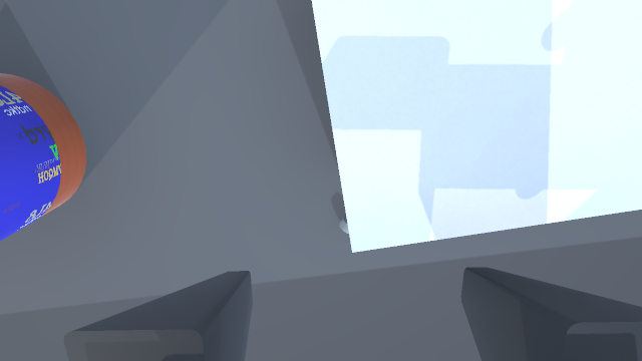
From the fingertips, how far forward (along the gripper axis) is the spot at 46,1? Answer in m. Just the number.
0.046
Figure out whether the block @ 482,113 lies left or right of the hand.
right
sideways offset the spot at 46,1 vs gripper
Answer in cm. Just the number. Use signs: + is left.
9.6
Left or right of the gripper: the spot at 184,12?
left
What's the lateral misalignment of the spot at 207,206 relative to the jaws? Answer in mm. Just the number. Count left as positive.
51
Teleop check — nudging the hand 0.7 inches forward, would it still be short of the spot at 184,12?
Yes
